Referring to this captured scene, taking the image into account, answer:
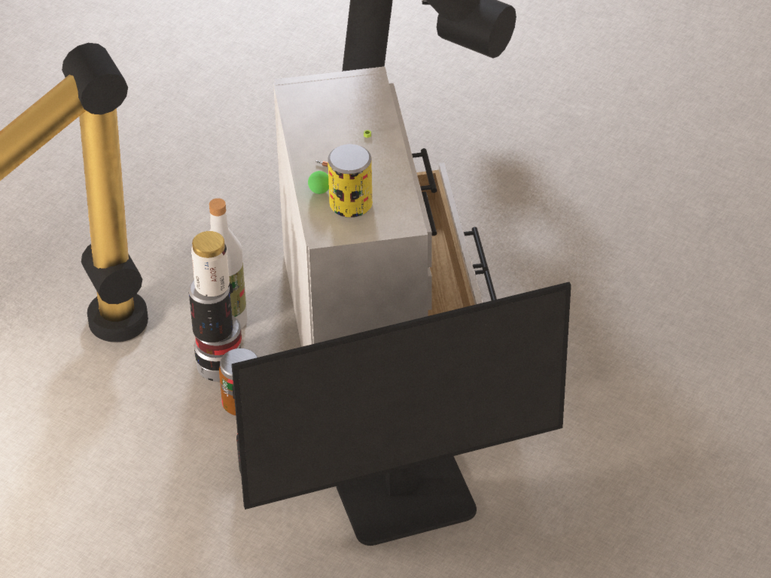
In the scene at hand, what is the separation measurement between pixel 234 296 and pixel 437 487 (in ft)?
1.808

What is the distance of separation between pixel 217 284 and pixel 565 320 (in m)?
0.647

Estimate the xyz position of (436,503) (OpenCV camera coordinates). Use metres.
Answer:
(0.089, 0.378, 4.216)

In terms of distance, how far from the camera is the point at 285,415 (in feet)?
13.053

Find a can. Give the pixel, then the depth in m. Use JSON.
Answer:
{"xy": [211, 315], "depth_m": 4.311}

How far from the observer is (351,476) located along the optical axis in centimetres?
414.2

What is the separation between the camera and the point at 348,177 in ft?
13.245

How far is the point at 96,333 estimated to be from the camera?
4.512 metres

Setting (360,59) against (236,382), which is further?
(360,59)

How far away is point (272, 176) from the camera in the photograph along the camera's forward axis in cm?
483.5

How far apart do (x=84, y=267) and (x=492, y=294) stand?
76.4 centimetres

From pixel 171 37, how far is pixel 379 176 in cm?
112.4

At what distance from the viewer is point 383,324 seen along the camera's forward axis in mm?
4214

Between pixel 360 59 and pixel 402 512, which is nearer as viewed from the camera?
pixel 402 512

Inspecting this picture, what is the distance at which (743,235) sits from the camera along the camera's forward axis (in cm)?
469.6

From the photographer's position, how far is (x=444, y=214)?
14.735 ft

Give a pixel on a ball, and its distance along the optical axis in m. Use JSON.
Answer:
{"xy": [318, 182], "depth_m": 4.123}

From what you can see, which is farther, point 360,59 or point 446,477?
point 360,59

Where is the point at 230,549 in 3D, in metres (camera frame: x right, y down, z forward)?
(-0.269, 0.452, 4.164)
